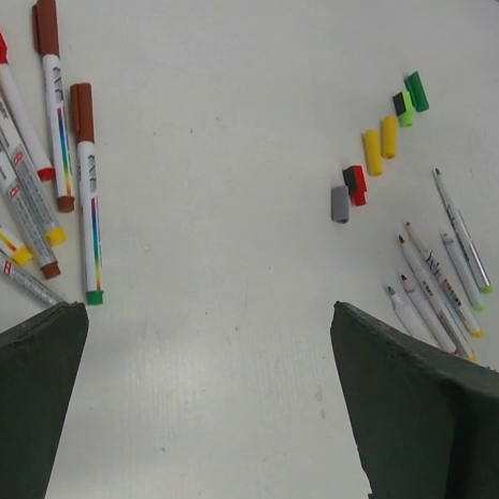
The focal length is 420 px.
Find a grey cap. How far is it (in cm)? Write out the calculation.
Location: (340, 193)
Edge pixels: (340, 186), (340, 223)
Span in pixels = 223 − 186 = 37 px
Physical span ≈ 3.2 cm
Distance from the camera = focal length × physical span / span in pixels = 420 × 3.2 / 37 = 36.3 cm
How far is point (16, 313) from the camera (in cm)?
22.7
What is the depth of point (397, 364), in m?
0.096
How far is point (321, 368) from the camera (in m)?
0.311
